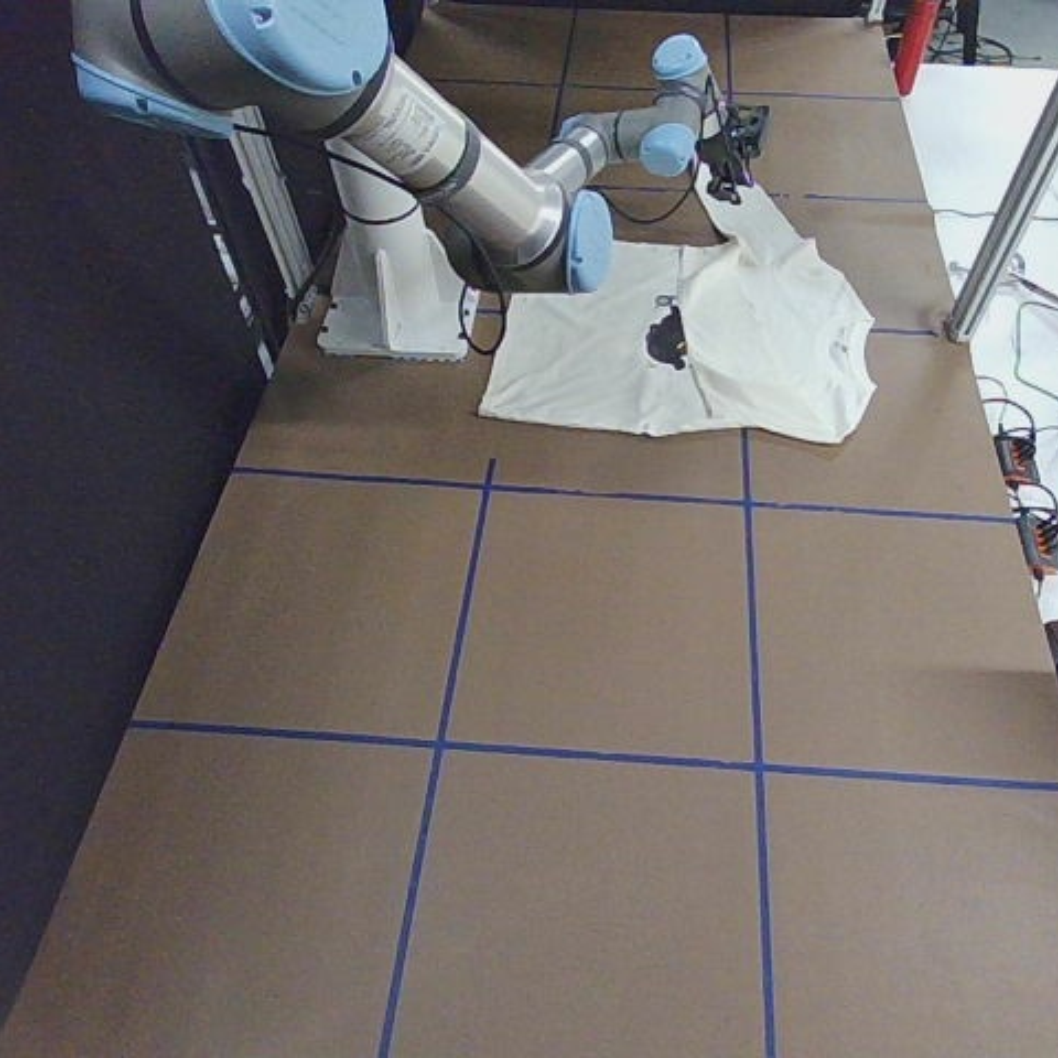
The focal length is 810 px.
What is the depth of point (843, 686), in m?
1.07
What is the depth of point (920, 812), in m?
0.98
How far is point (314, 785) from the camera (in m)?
0.99
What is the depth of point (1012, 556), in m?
1.19
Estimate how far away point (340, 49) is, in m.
0.59
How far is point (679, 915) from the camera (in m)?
0.91
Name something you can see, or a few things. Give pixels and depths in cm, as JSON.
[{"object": "red cylinder", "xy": [909, 58], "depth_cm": 203.2}]
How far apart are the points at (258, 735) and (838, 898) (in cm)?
72.5
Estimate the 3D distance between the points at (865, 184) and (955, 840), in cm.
132.9
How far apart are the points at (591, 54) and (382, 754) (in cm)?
180.9
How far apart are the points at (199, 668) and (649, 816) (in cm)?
61.8
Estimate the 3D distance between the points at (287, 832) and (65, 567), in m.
0.40
